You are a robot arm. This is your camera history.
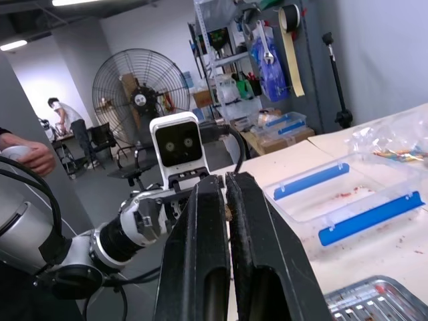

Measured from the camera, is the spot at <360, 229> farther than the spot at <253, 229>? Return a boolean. True
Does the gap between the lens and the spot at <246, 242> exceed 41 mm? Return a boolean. True
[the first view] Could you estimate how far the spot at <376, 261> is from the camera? Depth: 325 mm.
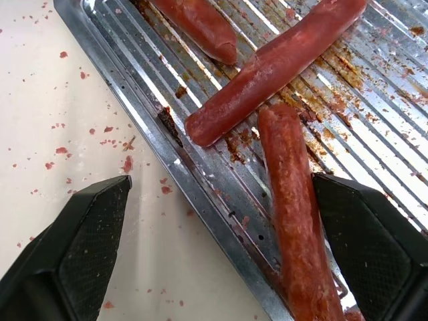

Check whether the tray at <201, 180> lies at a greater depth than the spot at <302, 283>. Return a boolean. True
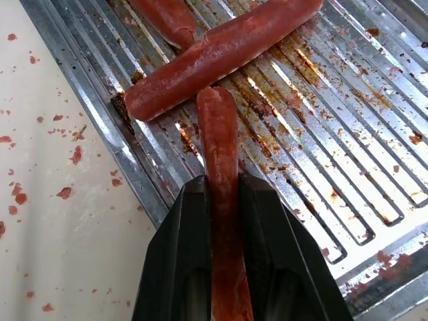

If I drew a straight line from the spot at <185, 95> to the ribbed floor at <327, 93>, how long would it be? roughly 61 mm
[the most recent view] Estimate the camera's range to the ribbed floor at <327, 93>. Approximately 114 mm.
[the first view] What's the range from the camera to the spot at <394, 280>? The depth is 283 mm.
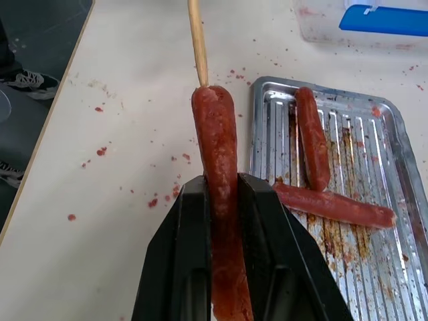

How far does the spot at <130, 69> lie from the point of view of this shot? Close to 228 mm.
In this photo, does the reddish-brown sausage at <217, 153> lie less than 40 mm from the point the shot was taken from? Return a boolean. False
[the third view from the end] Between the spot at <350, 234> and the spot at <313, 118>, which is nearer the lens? The nearer one is the spot at <350, 234>.
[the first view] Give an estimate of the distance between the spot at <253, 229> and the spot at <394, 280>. Looks like 308 mm.
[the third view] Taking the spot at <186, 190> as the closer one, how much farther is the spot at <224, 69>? Around 28 mm, I think.
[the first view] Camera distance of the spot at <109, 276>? About 338 mm from the camera.
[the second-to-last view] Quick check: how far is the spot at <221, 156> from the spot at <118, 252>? That's roughly 63 mm.
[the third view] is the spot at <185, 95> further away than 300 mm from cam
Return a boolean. False
